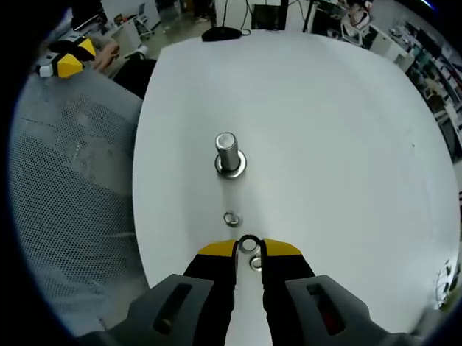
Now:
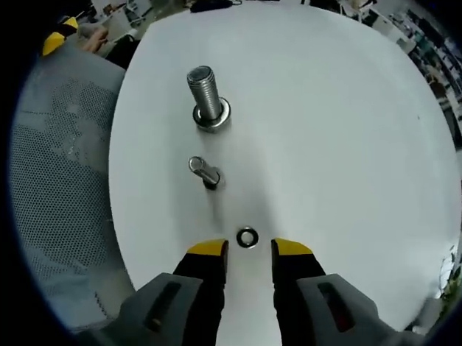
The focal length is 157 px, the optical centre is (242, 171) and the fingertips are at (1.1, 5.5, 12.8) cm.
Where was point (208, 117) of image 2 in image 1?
[228, 168]
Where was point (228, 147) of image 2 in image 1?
[244, 191]
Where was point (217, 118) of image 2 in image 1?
[235, 169]
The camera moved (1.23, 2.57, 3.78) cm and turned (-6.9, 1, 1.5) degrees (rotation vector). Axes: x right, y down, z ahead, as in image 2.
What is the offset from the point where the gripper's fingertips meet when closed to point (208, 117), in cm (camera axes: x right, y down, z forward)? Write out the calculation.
Same point in image 1: (228, 168)
Lens distortion: too large to triangulate
Depth ≈ 13.3 cm
Right of the camera ≈ -3.0 cm
Down from the camera ≈ -4.9 cm
Offset = (right, down, depth) - fingertips = (-3.0, -4.9, 13.3) - (1.1, 5.5, 12.8) = (-4.1, -10.4, 0.5) cm
Between the fingers? no
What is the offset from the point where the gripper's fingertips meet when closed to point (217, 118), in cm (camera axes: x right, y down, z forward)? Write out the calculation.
Same point in image 1: (235, 169)
Lens distortion: too large to triangulate
Depth ≈ 13.7 cm
Right of the camera ≈ -2.4 cm
Down from the camera ≈ -4.9 cm
Offset = (right, down, depth) - fingertips = (-2.4, -4.9, 13.7) - (1.1, 5.5, 12.8) = (-3.5, -10.4, 0.9) cm
Between the fingers? no
